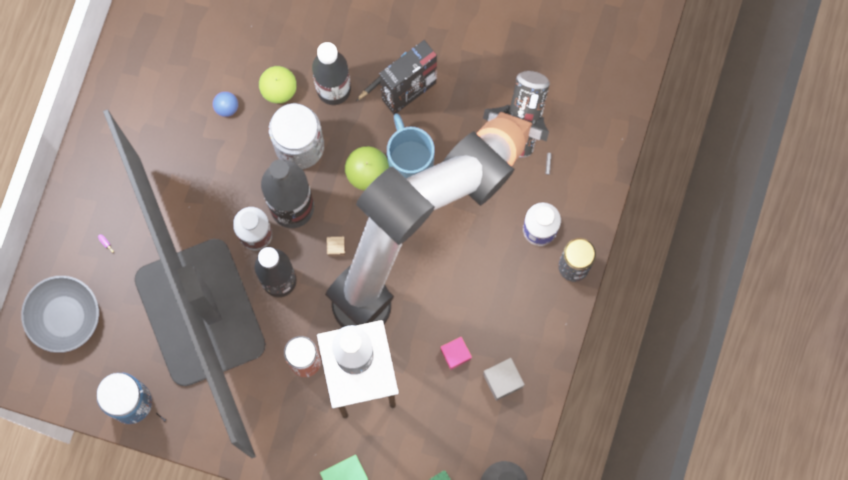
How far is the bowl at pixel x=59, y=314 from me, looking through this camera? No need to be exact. 11ft, roughly.
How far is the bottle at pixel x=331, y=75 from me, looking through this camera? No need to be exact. 10ft, roughly.
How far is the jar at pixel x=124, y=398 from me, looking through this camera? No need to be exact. 10ft, roughly.
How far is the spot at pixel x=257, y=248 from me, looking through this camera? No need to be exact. 11ft, roughly.
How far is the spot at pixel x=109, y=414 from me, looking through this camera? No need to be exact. 10ft, roughly.
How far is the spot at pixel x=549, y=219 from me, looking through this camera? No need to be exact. 10ft, roughly.
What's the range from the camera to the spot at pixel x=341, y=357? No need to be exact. It's 9ft away.
